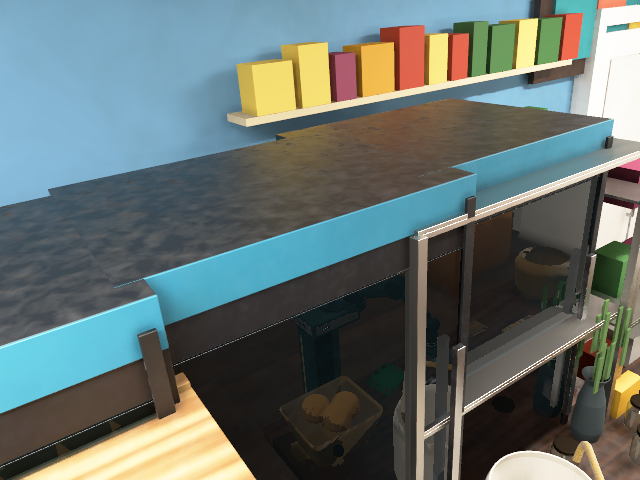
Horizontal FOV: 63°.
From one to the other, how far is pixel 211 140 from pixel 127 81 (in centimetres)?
38.6

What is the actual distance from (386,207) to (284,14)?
133.5cm

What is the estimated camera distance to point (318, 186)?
4.113 feet

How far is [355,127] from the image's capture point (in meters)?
1.826

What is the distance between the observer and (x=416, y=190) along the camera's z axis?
118.0 cm

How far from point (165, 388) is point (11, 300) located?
11.04 inches

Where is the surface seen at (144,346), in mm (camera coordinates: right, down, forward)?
(-273, 165, 812)

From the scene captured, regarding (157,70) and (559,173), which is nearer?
(559,173)

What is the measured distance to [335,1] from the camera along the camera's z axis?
2231 millimetres

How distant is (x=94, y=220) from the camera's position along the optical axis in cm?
114.3

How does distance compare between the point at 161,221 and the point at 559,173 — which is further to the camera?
the point at 559,173

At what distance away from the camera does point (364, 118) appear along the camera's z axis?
6.427ft

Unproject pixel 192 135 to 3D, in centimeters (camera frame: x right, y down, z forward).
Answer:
(-50.3, -41.2, 206.1)

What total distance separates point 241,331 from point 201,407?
0.175m

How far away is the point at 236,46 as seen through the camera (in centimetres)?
205.0

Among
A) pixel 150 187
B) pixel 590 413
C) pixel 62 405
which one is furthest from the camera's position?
pixel 590 413

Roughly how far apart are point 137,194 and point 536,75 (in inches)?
100.85

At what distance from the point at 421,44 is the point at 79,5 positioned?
4.510 ft

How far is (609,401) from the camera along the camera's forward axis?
82.90 inches

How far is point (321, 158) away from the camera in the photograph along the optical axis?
1.483 meters

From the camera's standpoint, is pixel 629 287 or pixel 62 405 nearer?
pixel 62 405

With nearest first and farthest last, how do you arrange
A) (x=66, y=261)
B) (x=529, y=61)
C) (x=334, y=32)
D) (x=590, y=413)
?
(x=66, y=261) → (x=590, y=413) → (x=334, y=32) → (x=529, y=61)

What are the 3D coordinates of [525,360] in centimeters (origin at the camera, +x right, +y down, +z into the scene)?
(67.1, 39.3, 170.6)
